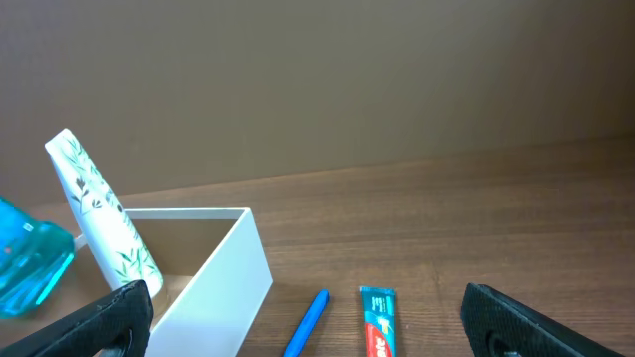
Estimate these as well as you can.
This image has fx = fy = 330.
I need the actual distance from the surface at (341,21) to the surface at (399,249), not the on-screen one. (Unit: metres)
0.357 metres
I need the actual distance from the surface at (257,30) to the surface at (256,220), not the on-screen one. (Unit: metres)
0.307 metres
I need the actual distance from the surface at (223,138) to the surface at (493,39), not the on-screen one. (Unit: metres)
0.490 metres
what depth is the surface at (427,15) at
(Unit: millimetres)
493 millimetres
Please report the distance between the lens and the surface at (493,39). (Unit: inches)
19.7 inches
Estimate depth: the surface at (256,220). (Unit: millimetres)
510 millimetres
